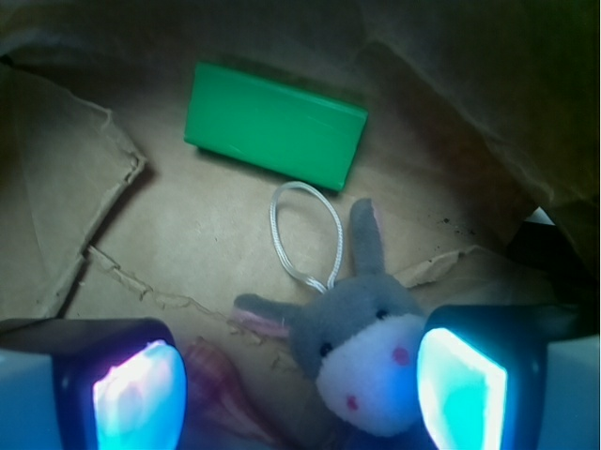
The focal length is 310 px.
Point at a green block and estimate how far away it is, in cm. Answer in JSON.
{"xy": [293, 131], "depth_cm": 10.5}
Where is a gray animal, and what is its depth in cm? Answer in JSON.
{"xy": [353, 339], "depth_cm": 7.5}
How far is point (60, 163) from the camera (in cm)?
11.8
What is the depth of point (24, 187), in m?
0.117
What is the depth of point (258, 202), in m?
0.118
